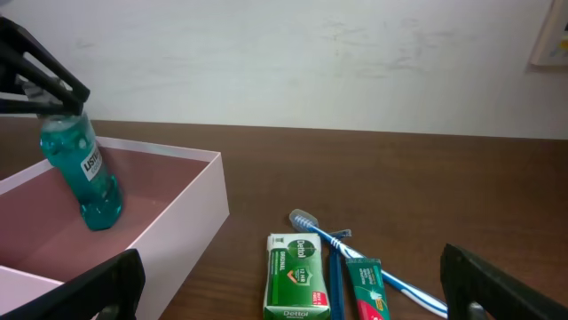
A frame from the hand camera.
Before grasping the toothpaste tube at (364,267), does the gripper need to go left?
No.

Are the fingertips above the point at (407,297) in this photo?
Yes.

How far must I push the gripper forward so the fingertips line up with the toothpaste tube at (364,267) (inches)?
5.5 in.

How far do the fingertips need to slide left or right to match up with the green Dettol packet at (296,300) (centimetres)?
For the green Dettol packet at (296,300): 1.2 cm right.

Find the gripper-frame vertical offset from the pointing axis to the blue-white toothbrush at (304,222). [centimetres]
The up/down move of the end effector in its own frame that lines it up with the blue-white toothbrush at (304,222) is 13.4 cm down.

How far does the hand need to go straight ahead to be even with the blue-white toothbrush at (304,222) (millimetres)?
The blue-white toothbrush at (304,222) is 201 mm ahead.

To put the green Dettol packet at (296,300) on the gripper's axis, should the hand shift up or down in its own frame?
To aim directly at the green Dettol packet at (296,300), the end effector must shift, in its own frame, down.

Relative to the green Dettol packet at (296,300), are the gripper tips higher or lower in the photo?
In the photo, the gripper tips appear higher than the green Dettol packet at (296,300).

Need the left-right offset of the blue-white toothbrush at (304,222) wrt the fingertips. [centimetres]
It's 2.6 cm right.

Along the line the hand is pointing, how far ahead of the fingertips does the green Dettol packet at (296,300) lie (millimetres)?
Approx. 95 mm.

